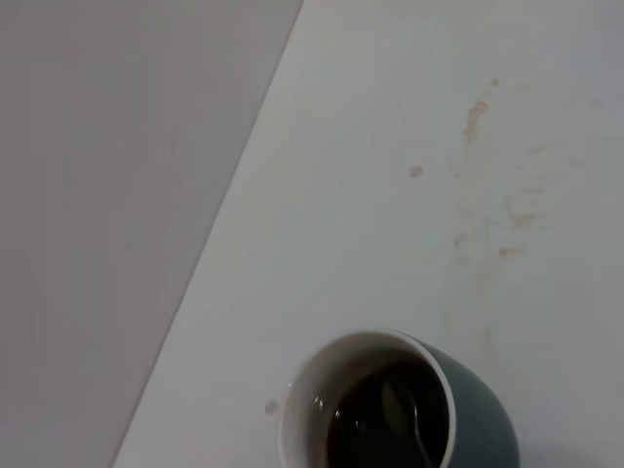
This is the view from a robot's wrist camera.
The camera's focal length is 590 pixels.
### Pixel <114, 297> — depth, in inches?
16 inches

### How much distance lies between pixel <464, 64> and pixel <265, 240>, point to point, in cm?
19 centimetres

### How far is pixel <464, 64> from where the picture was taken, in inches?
17 inches

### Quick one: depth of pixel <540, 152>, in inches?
14 inches

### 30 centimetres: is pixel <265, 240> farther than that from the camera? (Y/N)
Y

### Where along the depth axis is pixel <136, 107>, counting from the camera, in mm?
415 millimetres

